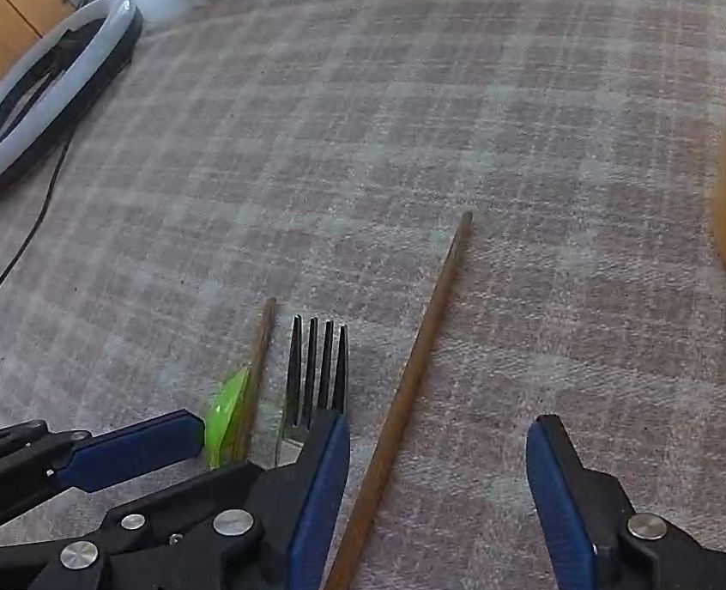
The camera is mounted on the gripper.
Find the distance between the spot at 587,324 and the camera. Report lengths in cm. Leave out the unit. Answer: 15.8
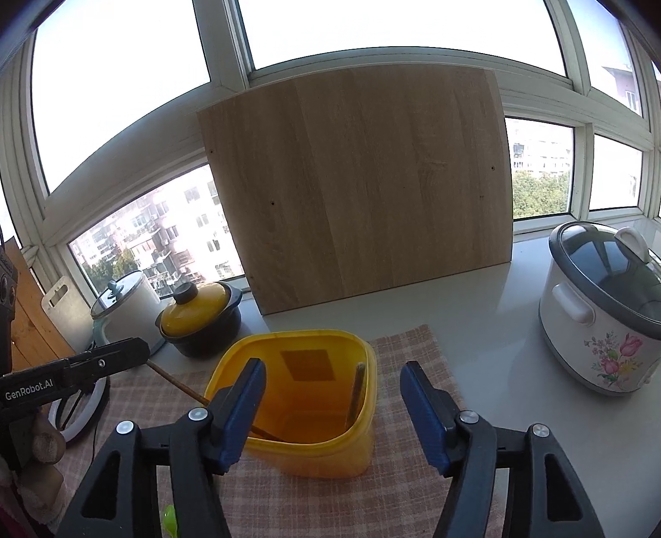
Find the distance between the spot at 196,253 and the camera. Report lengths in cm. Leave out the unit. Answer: 59.7
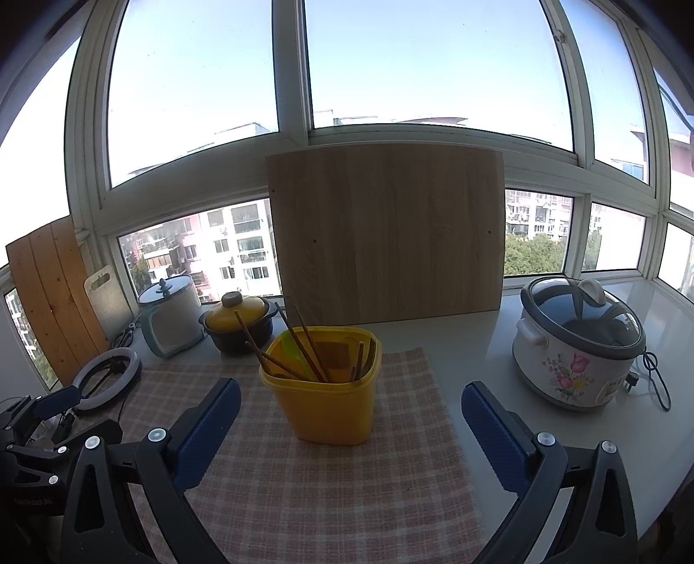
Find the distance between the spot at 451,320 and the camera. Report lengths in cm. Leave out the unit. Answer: 61.6
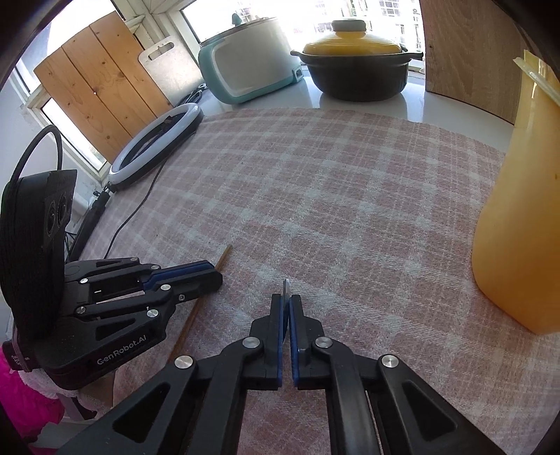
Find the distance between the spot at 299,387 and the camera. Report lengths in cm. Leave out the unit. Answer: 6.6
